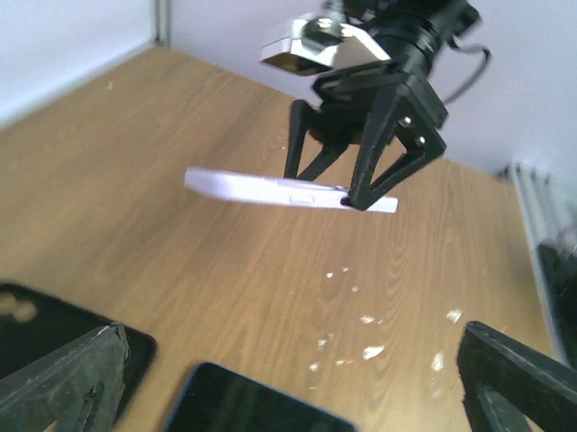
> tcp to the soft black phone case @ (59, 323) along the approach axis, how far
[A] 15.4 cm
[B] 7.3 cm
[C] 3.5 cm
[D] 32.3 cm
A
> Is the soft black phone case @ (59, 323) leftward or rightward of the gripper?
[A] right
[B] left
B
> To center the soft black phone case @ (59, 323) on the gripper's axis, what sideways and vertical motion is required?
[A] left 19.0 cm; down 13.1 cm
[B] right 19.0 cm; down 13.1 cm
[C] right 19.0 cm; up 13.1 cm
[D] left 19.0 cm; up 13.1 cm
A
